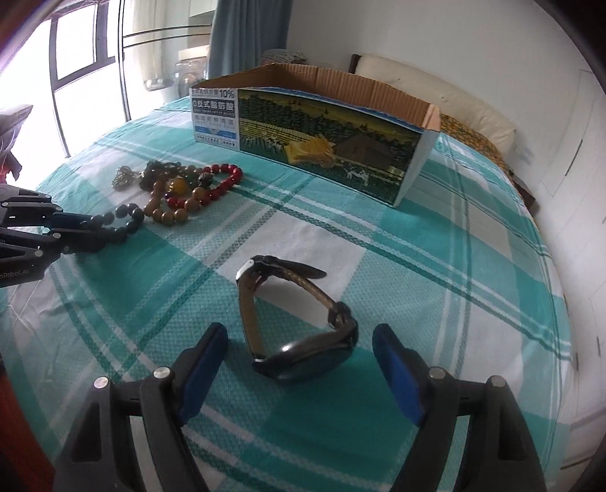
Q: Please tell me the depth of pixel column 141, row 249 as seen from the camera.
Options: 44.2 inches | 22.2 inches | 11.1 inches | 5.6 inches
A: 5.6 inches
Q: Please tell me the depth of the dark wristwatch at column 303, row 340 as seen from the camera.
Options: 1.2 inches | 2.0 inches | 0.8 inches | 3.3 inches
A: 3.3 inches
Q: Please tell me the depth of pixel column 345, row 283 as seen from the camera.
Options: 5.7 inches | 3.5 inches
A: 5.7 inches
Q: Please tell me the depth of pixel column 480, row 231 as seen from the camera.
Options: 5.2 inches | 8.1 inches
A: 8.1 inches
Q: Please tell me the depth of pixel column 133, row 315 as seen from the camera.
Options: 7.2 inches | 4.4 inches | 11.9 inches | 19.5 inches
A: 4.4 inches
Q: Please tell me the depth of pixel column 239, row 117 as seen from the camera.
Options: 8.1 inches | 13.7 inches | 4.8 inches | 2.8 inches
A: 8.1 inches
